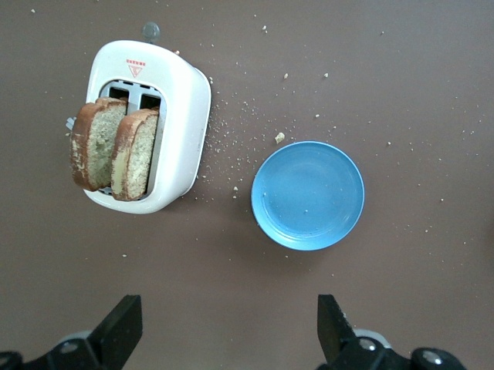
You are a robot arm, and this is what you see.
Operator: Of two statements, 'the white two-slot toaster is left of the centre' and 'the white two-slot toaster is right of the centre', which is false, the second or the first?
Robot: The second
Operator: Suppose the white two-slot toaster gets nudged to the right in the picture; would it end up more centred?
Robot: Yes
